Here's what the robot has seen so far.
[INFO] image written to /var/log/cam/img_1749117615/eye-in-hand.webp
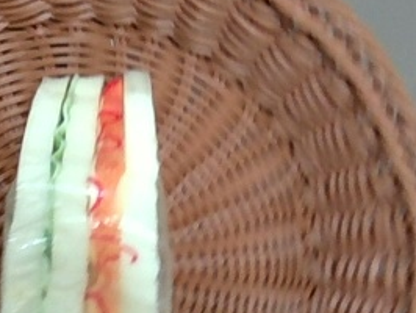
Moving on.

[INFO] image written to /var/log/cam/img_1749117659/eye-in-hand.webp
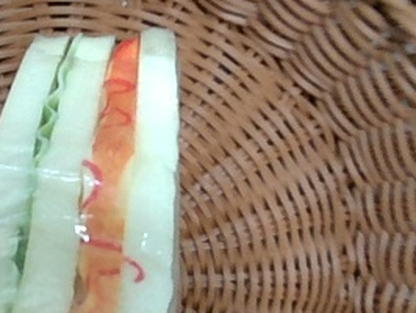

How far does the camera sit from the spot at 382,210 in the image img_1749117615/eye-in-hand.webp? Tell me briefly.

10 inches from the camera.

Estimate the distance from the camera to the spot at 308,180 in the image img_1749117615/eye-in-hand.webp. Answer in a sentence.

That's 11 inches.

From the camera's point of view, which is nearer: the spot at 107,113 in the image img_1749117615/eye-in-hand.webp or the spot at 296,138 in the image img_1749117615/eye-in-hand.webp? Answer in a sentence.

It's the spot at 107,113 in the image img_1749117615/eye-in-hand.webp.

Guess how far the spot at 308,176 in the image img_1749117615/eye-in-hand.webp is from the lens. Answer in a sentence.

It's roughly 11 inches from the lens.

